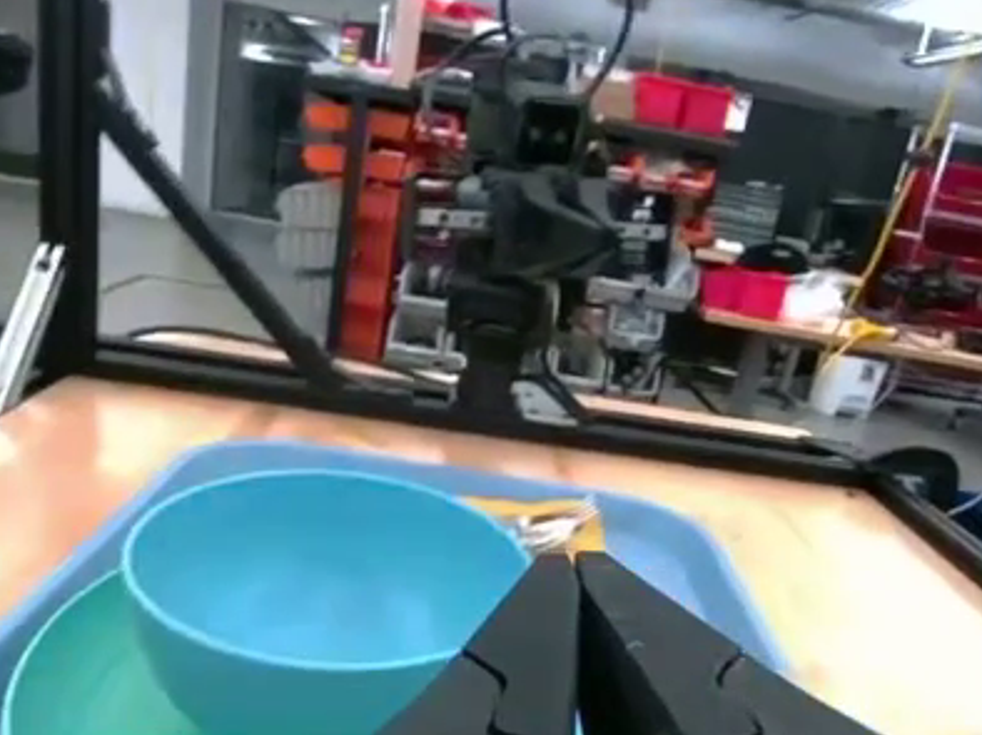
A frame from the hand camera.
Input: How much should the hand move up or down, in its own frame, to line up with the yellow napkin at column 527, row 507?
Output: In the end effector's frame, the vertical correction needed to align with the yellow napkin at column 527, row 507 is 17.0 centimeters down.
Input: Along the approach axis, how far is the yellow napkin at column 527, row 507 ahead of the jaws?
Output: The fingertips would come level with the yellow napkin after a forward move of 38.8 centimeters.
